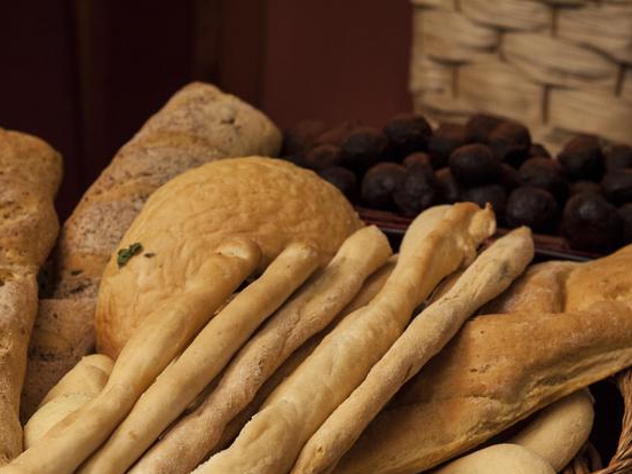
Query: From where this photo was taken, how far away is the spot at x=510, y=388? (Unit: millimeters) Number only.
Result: 816
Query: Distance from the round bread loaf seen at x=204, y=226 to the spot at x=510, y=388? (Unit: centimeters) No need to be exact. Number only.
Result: 20
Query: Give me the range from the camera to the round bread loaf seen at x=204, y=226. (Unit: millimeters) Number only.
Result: 876
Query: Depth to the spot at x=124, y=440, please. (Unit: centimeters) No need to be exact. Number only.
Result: 73
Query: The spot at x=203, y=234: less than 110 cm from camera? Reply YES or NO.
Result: YES
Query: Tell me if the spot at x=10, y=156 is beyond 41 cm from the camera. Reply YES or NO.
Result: YES
